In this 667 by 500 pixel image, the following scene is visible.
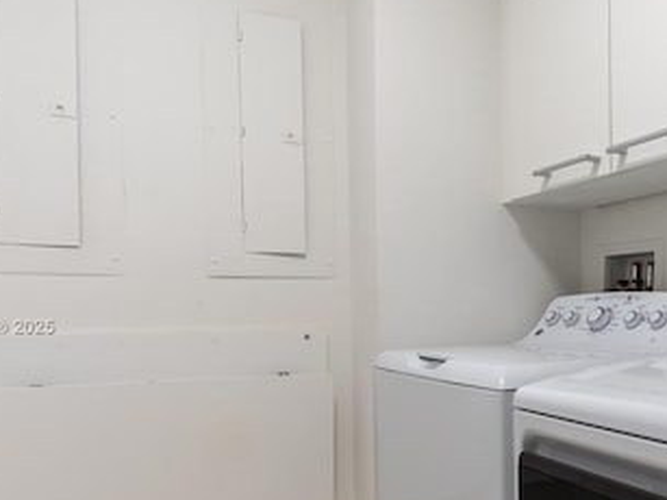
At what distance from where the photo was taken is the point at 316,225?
2.07m

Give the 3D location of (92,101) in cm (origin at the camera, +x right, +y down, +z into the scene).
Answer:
(-62, -39, 195)

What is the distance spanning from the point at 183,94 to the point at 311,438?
1065 mm

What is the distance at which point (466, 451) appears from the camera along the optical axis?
4.03 feet

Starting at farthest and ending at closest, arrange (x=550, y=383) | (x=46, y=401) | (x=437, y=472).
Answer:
(x=46, y=401) → (x=437, y=472) → (x=550, y=383)

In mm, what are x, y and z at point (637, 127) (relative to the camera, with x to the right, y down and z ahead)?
(671, -274, 1329)

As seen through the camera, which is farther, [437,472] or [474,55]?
[474,55]

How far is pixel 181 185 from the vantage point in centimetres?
199

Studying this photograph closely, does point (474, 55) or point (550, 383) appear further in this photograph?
point (474, 55)

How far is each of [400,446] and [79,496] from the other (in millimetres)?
861

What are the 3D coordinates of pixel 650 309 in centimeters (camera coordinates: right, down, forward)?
(77, 14, 142)

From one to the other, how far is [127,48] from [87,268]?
0.62 m

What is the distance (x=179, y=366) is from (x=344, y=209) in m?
0.68

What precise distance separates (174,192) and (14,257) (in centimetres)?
43

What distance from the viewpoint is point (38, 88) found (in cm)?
191

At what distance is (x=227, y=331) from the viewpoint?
76.9 inches

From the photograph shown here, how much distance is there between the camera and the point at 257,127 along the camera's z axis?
2058 millimetres

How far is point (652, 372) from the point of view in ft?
3.26

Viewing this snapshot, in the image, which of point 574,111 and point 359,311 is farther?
point 359,311

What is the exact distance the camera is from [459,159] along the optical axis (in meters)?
1.90

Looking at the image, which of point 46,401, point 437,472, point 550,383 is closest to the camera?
point 550,383

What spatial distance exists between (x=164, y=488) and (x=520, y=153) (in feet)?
4.49

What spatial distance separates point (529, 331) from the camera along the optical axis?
6.31 feet
